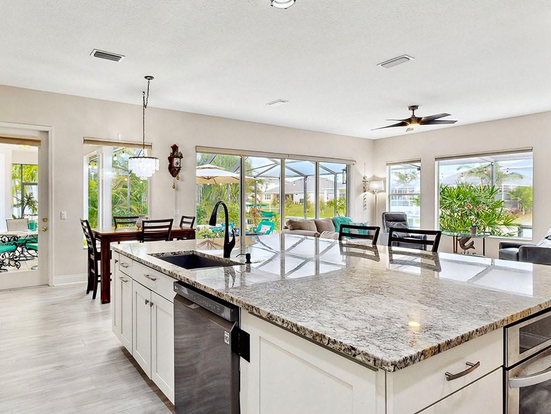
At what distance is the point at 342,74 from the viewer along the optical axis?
453 centimetres

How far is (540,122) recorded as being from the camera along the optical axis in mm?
7046

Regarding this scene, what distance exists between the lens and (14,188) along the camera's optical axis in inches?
179

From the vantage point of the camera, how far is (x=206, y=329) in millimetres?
1617

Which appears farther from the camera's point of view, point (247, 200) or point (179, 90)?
point (247, 200)

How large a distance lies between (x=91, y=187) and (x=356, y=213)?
605 cm

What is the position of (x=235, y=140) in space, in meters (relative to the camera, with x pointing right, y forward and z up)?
(-0.79, 6.87, 1.24)

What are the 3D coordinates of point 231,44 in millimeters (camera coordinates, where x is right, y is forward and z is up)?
(-445, 3472, 1553)

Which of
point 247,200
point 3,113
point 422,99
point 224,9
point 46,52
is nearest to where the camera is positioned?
point 224,9

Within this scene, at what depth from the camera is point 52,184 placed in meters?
4.67

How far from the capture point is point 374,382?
1006 millimetres

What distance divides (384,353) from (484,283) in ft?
3.50

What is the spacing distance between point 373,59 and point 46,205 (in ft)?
14.8

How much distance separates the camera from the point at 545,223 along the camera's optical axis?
279 inches

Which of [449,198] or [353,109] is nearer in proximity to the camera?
[353,109]

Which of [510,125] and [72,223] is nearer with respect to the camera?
[72,223]

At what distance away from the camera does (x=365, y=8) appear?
2.95 metres

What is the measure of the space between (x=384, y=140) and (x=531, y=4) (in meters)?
6.21

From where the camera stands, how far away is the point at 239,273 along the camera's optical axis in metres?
1.88

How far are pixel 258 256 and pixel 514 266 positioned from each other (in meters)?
1.39

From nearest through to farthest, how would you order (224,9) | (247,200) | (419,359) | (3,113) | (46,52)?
(419,359) → (224,9) → (46,52) → (3,113) → (247,200)

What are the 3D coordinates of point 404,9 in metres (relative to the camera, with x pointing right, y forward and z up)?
(0.95, 3.00, 1.51)

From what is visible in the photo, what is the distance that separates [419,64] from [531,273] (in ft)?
9.46
